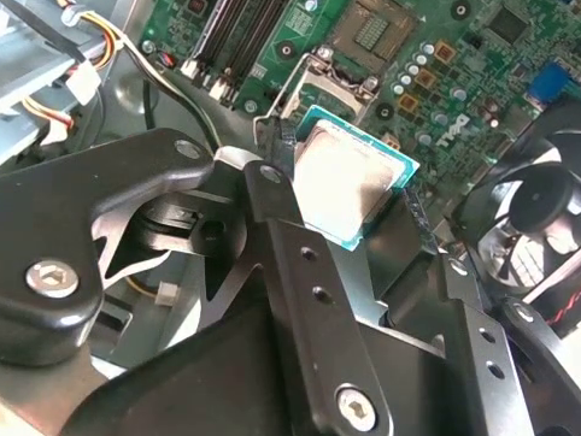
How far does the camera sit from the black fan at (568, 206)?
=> Approx. 21.3 centimetres.
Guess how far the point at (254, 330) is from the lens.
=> Approx. 7.7 centimetres.
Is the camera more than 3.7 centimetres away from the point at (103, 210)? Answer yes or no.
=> Yes.
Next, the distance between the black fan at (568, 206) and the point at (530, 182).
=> Approx. 2.9 centimetres.
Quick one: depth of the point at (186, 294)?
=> Approx. 28.9 centimetres.
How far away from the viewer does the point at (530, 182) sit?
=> Approx. 23.9 centimetres.
